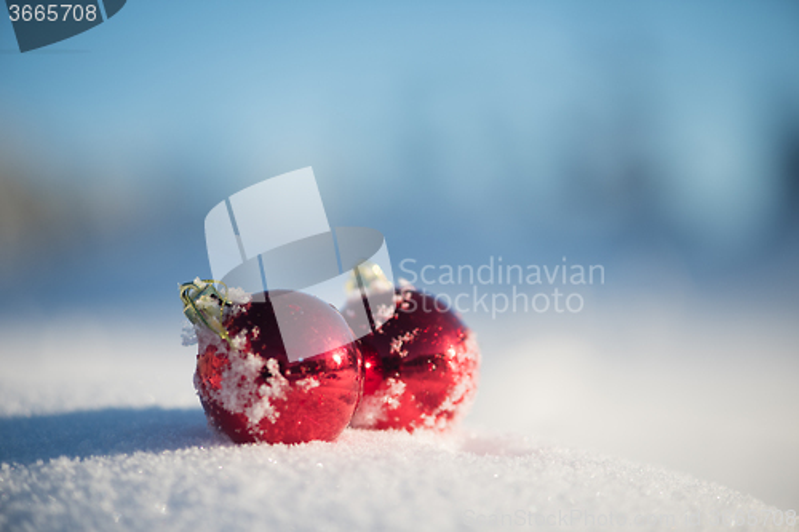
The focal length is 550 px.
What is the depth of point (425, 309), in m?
0.233
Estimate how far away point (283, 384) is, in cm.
18.3
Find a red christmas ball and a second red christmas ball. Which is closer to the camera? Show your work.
Red christmas ball: at (277, 379), depth ~ 18.3 cm
Second red christmas ball: at (417, 368), depth ~ 22.0 cm
Compare the depths: 18.3 < 22.0
Closer to the camera: red christmas ball
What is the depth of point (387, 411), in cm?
22.3
